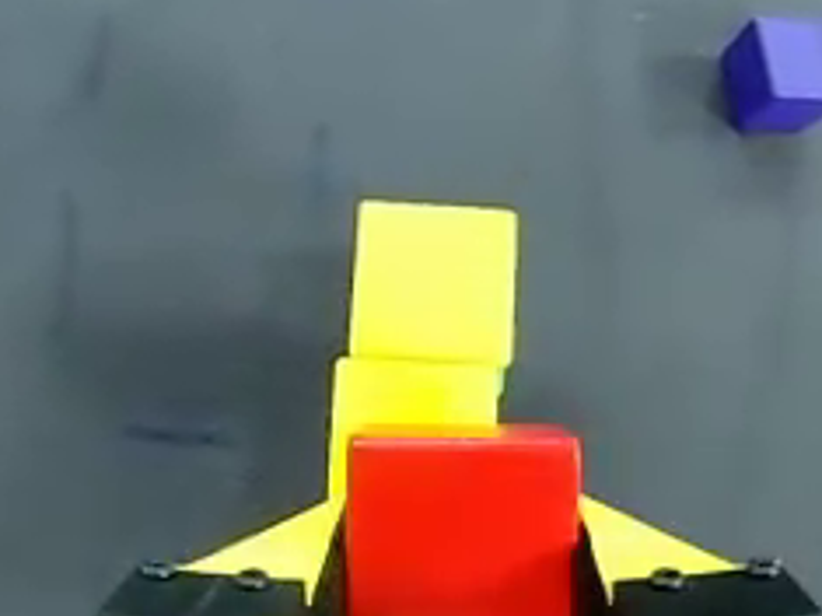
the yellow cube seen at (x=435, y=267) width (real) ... 3.1 cm
